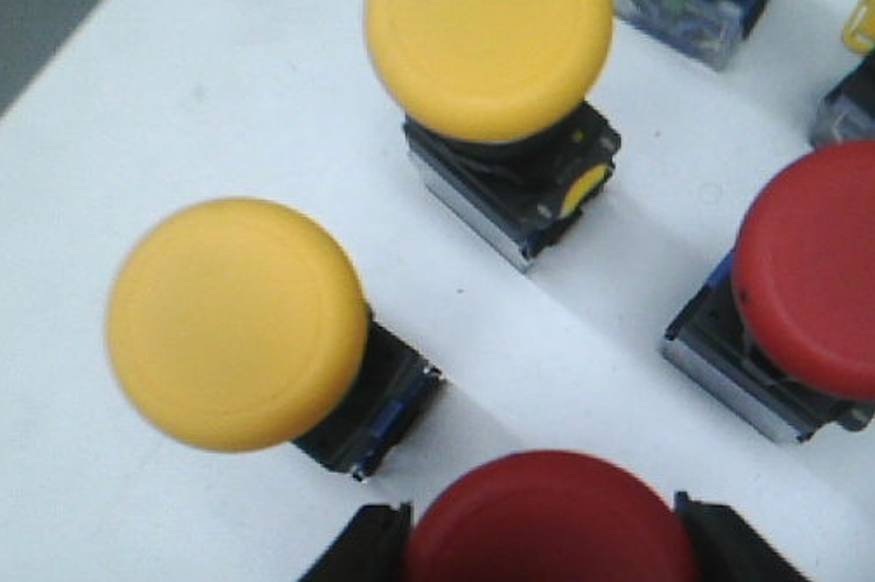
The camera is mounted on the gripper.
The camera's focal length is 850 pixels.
From the image, the width of the yellow round-capped button at x=237, y=308 is estimated at 36 mm.
The camera sees the yellow round-capped button at x=237, y=308 at a depth of 124 mm.
